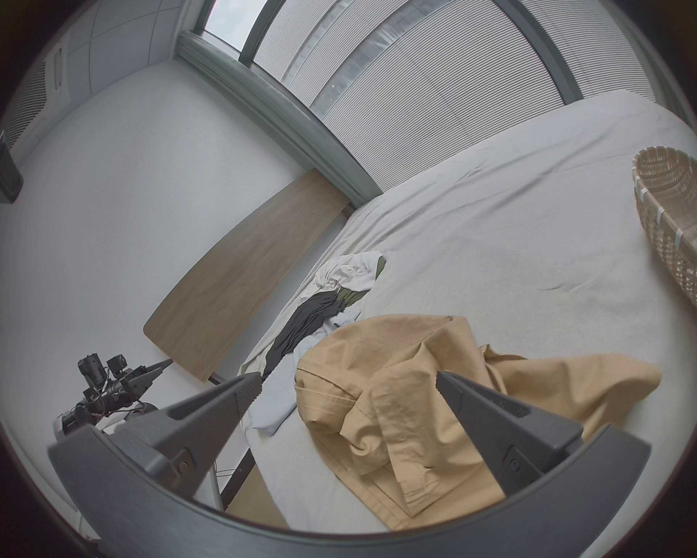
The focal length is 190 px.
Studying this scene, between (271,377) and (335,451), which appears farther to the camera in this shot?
(271,377)

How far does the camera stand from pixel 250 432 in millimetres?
388

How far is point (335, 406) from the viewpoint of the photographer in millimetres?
197

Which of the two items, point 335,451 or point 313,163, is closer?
point 335,451

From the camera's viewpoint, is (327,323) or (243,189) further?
(243,189)

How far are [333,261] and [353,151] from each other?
3.322 ft

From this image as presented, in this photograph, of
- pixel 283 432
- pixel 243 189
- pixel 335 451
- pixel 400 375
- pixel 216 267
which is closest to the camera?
pixel 400 375

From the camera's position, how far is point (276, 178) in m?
1.192

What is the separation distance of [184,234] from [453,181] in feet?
4.155

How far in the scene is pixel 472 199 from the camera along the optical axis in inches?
16.37

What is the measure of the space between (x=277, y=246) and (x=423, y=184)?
0.835 meters

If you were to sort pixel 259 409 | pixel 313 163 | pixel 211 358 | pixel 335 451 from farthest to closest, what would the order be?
pixel 313 163, pixel 211 358, pixel 259 409, pixel 335 451

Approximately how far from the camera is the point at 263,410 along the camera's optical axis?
0.367 meters

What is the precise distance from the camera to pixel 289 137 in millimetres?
1141

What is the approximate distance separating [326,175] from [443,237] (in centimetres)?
118.9

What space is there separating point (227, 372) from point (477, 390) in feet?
3.515

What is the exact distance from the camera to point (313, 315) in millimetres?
532

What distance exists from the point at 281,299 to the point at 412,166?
3.843 ft

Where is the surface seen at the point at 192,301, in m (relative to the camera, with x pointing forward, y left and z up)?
(0.733, 0.731, -0.104)

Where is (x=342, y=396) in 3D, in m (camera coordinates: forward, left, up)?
(0.206, 0.005, -0.142)

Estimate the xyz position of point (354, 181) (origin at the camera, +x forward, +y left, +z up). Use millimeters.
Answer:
(1251, -54, 694)

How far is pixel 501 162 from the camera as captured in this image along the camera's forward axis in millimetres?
427

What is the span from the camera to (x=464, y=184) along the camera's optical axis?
1.642ft
